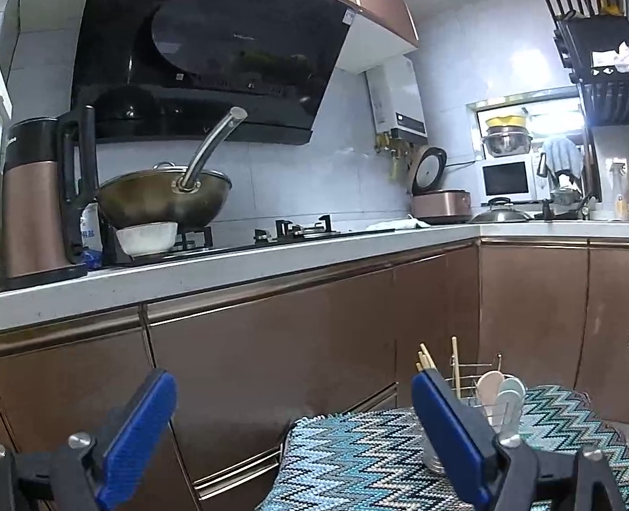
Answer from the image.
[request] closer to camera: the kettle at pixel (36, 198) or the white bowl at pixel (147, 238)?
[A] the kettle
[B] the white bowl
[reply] A
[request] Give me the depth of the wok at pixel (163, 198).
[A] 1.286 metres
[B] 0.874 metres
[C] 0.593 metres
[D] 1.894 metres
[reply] C
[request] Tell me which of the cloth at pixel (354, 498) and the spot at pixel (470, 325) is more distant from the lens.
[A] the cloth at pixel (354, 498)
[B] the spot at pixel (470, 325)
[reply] B
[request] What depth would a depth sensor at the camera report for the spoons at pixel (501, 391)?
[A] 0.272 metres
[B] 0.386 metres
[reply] B
